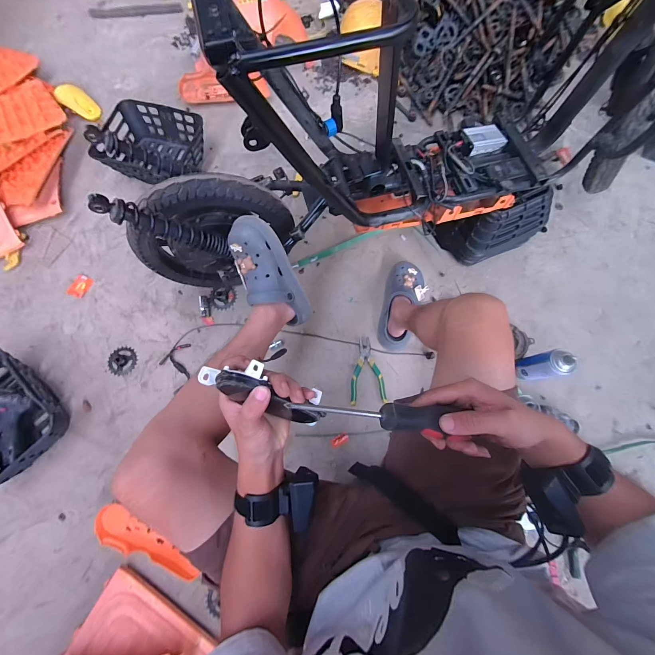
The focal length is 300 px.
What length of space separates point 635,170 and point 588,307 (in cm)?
68.4

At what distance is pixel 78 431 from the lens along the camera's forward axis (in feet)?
2.781

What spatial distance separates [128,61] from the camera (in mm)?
1385

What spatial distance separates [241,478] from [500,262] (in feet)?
3.462

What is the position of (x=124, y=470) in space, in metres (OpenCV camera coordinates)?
(-0.262, 0.184, 0.381)

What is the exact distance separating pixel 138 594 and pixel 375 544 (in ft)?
2.263

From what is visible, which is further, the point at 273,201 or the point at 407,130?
the point at 407,130

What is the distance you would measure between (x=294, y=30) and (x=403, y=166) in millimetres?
980

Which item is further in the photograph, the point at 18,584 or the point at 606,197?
the point at 606,197

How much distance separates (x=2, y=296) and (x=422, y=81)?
1.743 m

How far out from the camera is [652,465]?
2.865ft

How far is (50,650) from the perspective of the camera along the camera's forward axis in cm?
69.8

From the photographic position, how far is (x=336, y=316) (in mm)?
946

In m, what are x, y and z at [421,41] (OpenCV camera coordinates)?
(0.381, -1.158, 1.195)

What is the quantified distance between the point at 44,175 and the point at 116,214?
936 millimetres

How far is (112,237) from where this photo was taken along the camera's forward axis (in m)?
1.063

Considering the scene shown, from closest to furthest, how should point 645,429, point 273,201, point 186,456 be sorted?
point 186,456 < point 273,201 < point 645,429

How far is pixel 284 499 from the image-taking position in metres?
0.358

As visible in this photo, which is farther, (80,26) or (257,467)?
(80,26)

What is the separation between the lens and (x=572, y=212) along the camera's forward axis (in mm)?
1122

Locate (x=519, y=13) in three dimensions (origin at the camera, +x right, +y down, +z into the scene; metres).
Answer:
(0.751, -1.226, 1.153)

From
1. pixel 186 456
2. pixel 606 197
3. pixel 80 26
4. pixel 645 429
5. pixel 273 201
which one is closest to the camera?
pixel 186 456

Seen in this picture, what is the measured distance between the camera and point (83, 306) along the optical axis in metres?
0.968
